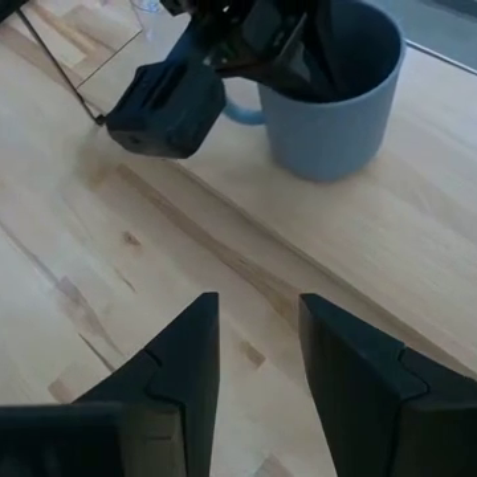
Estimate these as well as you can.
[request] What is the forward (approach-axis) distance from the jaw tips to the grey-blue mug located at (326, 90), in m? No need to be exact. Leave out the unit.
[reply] 0.15
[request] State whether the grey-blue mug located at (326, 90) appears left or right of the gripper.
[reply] right
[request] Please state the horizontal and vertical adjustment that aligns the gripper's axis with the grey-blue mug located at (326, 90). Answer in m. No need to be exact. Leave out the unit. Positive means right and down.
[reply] [0.04, -0.05]
